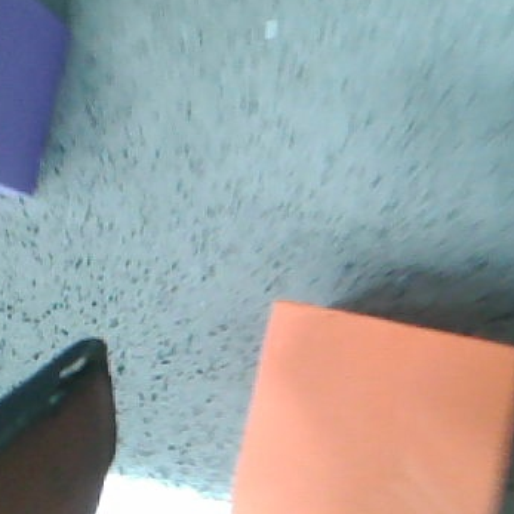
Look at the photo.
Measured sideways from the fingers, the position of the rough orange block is 2 mm to the right.
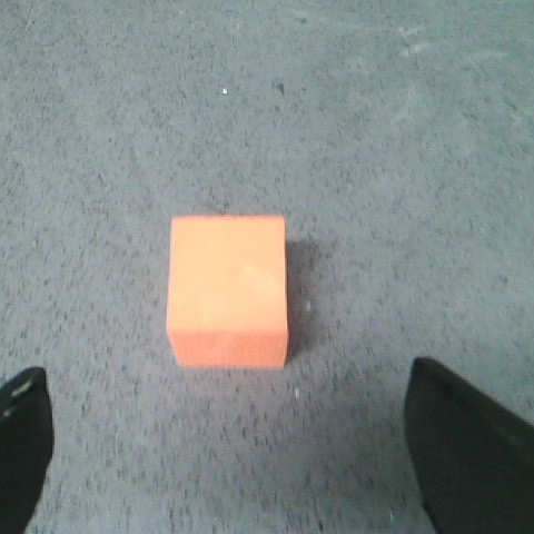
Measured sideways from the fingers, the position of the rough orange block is 4 mm to the left.
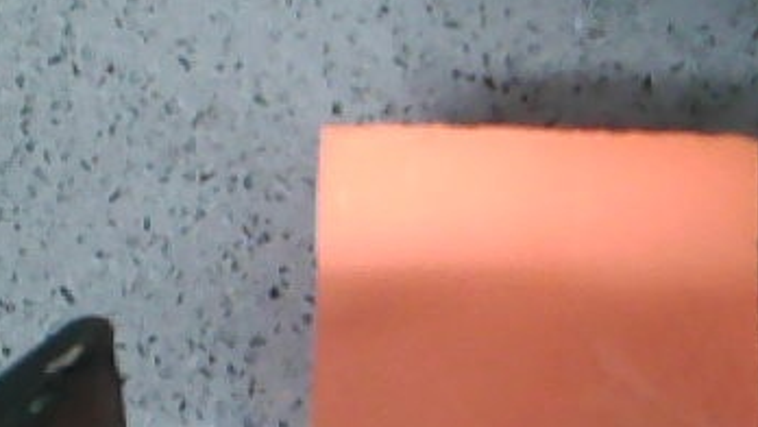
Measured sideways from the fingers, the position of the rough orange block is 6 mm to the right.
